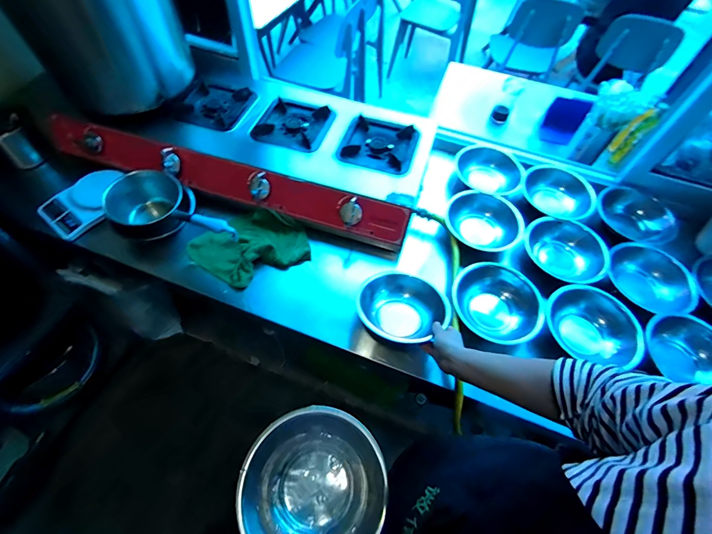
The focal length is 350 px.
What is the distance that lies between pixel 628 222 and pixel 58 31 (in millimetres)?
1411

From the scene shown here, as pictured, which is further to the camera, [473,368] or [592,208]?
[592,208]

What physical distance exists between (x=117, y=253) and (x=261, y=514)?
2.099ft

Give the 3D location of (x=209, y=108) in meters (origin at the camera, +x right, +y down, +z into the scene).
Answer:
(-0.381, -0.413, 0.907)

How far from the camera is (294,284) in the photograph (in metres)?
0.830

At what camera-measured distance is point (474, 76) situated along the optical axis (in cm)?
135.8

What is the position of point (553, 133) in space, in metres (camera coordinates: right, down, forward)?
(0.659, -0.446, 1.166)

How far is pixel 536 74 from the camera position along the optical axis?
82.06 inches

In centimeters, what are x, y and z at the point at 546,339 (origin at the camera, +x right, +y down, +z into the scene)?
(37.3, 14.2, 68.5)

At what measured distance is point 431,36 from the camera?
2455mm

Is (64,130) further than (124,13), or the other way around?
(64,130)

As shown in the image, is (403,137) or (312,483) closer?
(312,483)

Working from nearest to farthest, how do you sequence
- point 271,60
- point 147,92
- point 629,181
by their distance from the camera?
point 147,92
point 629,181
point 271,60

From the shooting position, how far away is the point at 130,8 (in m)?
0.732

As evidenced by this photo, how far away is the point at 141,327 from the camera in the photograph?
1.339 m

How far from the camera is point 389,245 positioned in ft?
2.664

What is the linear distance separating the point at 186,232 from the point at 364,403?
90.3 centimetres

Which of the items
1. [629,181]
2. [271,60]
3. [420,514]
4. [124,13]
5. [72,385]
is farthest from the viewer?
[271,60]

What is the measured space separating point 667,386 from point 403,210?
547mm

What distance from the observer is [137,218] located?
0.812 meters

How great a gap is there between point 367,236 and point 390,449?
2.832 feet

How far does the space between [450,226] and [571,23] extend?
5.658 feet

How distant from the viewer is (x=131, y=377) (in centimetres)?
128.2
